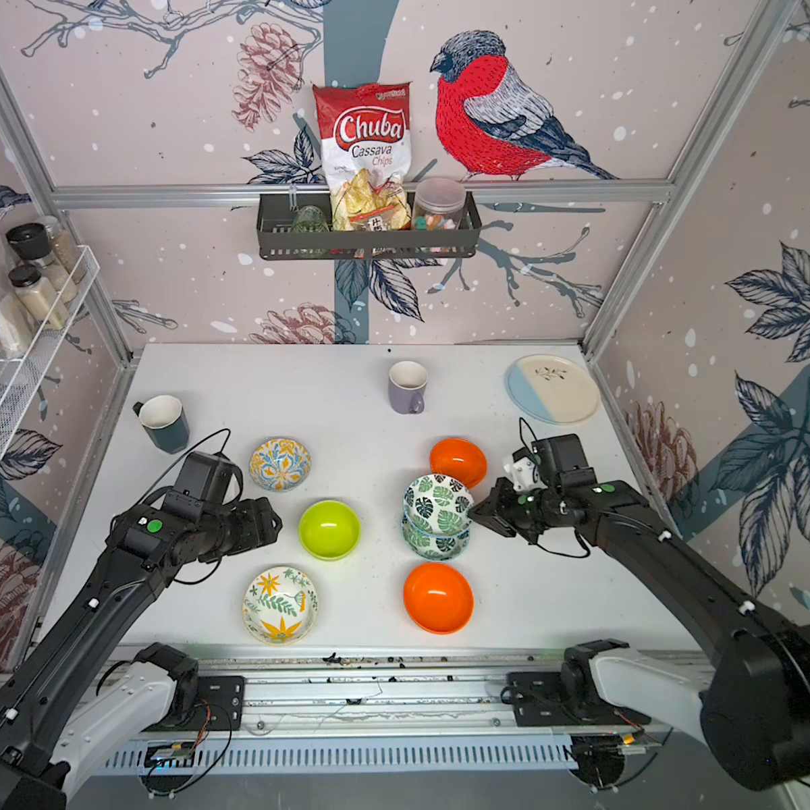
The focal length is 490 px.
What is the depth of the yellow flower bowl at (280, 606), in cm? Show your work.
Physical size ≈ 12.1 cm
Edges: (247, 589), (313, 623)
Size in pixels = √((313 − 247)² + (623 − 589)²) = 74 px
Depth = focal length × physical size / size in pixels = 490 × 12.1 / 74 = 80.1 cm
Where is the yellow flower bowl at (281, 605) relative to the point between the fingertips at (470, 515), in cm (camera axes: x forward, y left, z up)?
-0.7, 32.1, -15.1
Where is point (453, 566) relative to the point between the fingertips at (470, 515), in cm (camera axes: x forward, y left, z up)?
2.3, 2.2, -9.6
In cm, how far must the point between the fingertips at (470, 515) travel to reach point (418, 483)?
10.2
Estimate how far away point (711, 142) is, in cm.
85.7
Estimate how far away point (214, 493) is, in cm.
60.7
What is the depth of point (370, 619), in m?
0.81
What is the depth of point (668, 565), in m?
0.51
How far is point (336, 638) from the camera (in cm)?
81.1
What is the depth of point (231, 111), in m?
0.87
